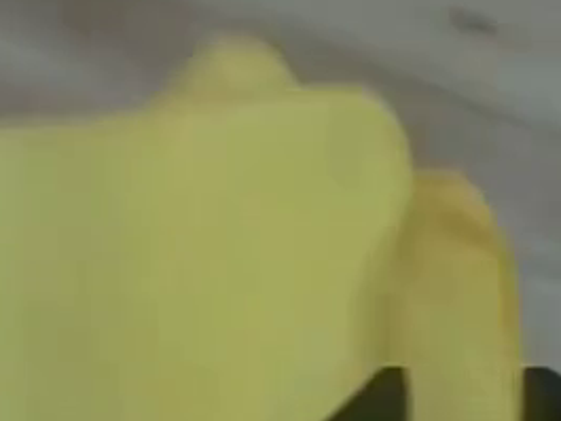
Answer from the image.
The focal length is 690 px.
the point at [149, 354] depth value: 0.168 metres
depth at the point at [123, 238]: 0.176 metres
depth of the point at [64, 280]: 0.177 metres
the point at [64, 280] → the point at [244, 276] length: 0.045 metres
which farther the point at [244, 276] vs the point at [109, 53]: the point at [109, 53]
